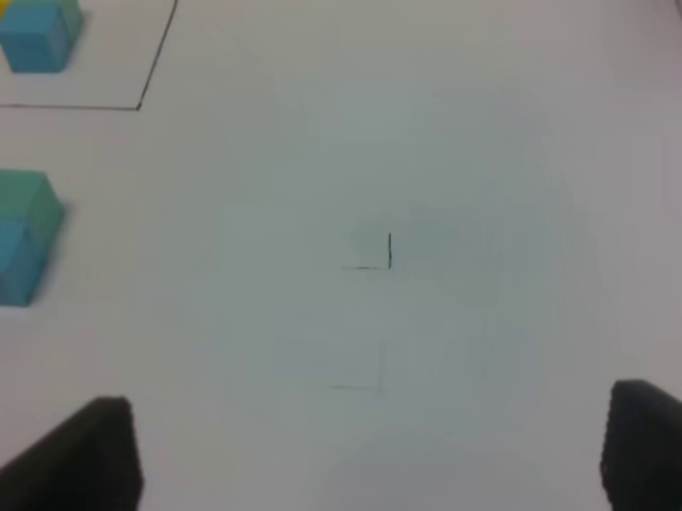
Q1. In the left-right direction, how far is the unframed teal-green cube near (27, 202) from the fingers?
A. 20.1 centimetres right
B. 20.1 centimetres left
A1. B

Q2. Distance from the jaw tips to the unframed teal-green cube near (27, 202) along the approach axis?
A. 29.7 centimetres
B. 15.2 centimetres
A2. A

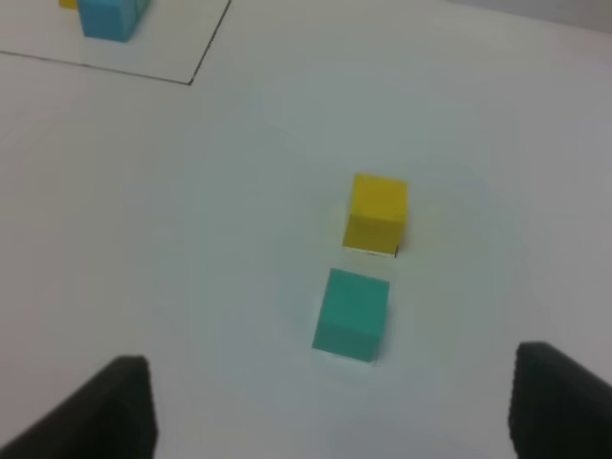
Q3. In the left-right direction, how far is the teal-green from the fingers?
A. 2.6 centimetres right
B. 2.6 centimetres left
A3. A

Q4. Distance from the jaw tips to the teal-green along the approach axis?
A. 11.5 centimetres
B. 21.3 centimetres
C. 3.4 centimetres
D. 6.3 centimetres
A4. B

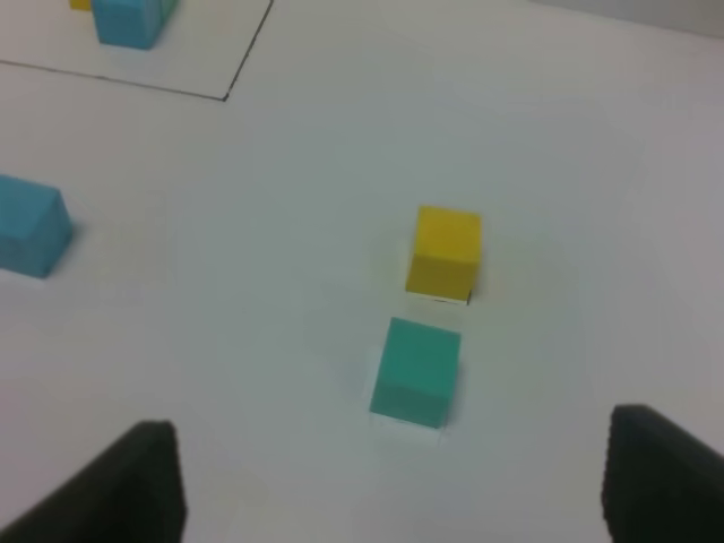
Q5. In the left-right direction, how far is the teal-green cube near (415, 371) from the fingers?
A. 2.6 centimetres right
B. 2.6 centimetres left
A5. A

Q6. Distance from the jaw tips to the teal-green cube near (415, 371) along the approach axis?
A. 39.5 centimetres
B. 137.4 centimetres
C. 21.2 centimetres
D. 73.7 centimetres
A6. C

